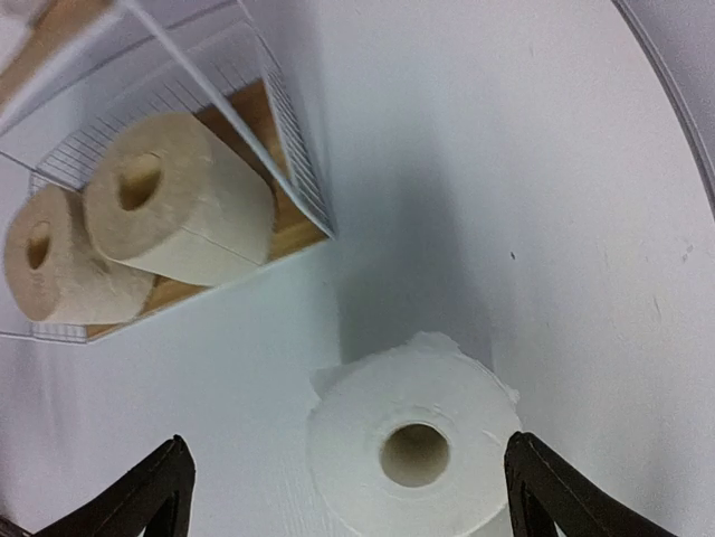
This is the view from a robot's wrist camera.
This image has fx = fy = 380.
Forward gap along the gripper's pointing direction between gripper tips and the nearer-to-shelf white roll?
6.4 cm.

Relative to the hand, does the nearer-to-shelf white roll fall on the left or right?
Right.

